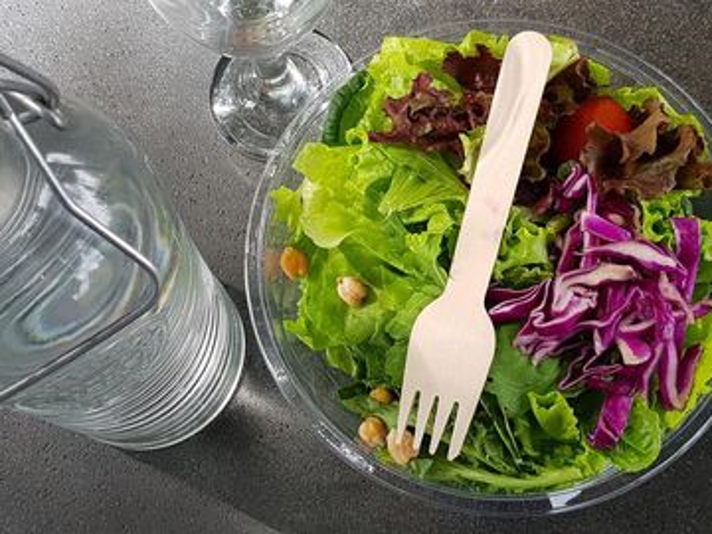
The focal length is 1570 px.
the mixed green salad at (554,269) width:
5.9 in.
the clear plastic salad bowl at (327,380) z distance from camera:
20.9 in.
